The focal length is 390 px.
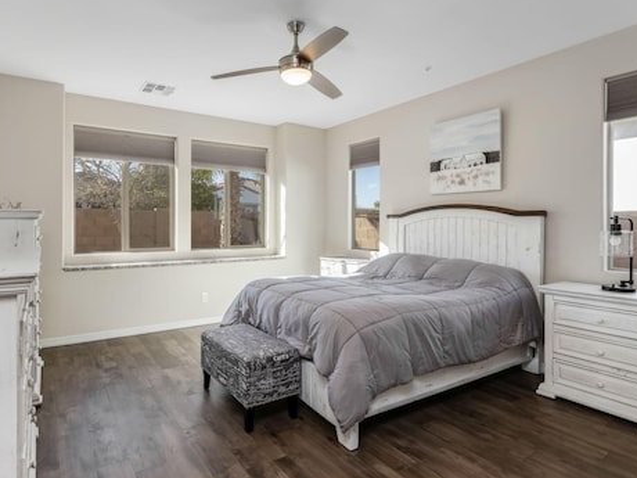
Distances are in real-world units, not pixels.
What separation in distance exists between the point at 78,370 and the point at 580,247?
14.0ft

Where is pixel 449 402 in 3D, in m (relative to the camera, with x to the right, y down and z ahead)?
(0.92, 1.17, 2.97)

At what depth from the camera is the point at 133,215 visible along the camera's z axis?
14.9ft

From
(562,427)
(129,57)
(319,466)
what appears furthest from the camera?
(129,57)

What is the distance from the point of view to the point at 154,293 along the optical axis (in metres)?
4.39

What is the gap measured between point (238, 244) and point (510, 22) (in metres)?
3.89

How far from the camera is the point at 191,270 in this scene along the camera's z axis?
15.4 ft

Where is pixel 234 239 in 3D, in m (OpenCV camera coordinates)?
(-1.19, 0.00, 5.41)

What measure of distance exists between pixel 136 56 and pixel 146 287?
2445 mm

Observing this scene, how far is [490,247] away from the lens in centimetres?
388

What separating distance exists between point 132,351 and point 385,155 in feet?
11.9

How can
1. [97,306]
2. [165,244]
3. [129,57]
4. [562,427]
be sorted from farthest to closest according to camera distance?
[165,244] → [97,306] → [129,57] → [562,427]

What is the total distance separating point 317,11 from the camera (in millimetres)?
2618

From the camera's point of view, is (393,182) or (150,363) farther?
(393,182)

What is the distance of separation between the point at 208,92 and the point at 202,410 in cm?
313

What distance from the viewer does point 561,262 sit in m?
3.51

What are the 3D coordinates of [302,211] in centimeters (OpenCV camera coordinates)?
(-26, -41, 572)

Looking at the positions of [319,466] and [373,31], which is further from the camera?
[373,31]

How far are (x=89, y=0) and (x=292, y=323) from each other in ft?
8.18

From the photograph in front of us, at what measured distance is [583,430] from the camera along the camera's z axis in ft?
8.71

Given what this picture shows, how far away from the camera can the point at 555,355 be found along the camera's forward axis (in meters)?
3.10

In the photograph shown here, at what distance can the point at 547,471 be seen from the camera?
219 centimetres

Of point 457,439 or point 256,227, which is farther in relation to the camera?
point 256,227
